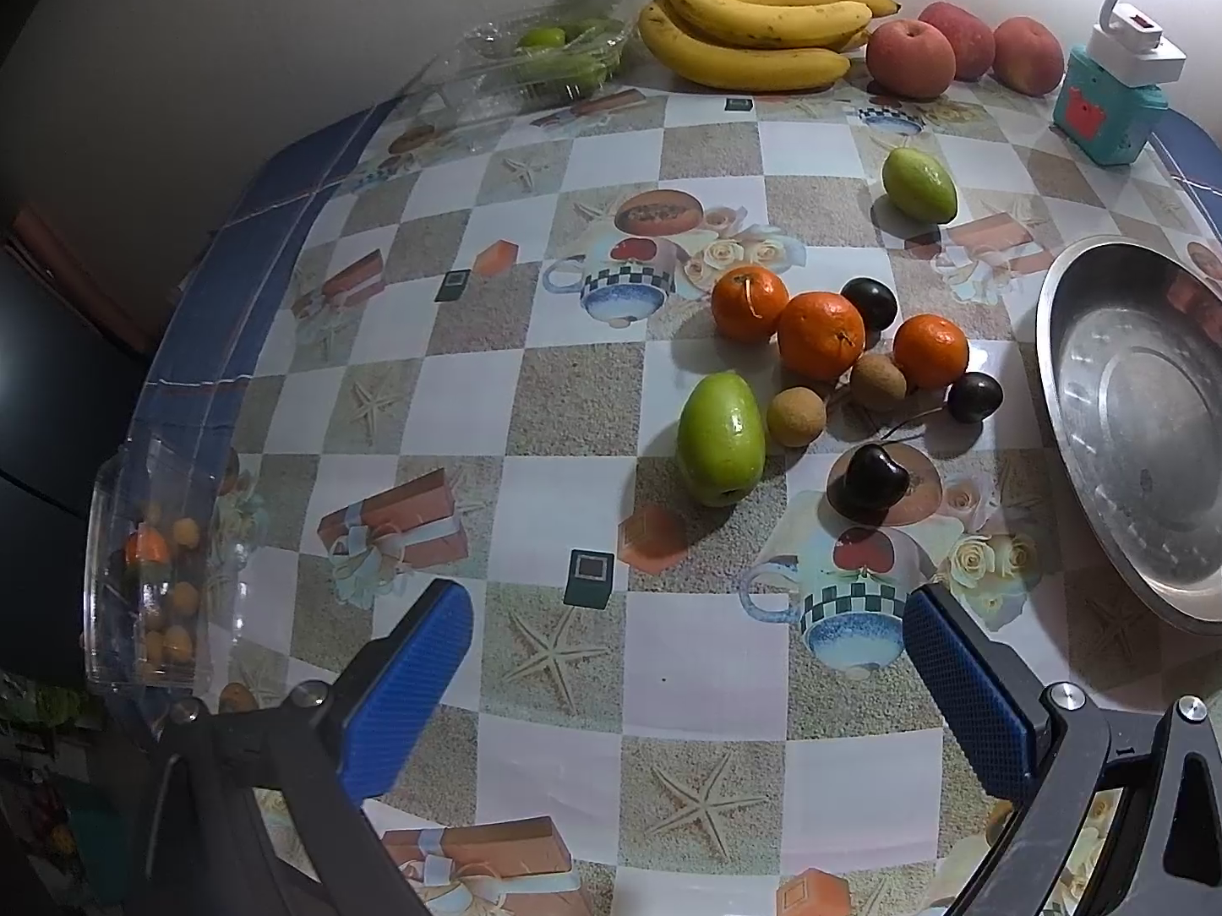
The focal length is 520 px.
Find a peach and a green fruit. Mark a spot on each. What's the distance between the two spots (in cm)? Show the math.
Peach: pixel (1028, 63), depth ~ 30.0 cm
Green fruit: pixel (722, 444), depth ~ 19.8 cm
Gap across the image ~ 44.9 cm
Depth gap = 30.0 - 19.8 = 10.2 cm
Distance = sqrt(gap across the image**2 + depth gap**2) = sqrt(44.9**2 + 10.2**2) = 46.0 cm
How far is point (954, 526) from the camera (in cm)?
20.6
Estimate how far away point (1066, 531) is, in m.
0.195
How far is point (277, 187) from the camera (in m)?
0.425
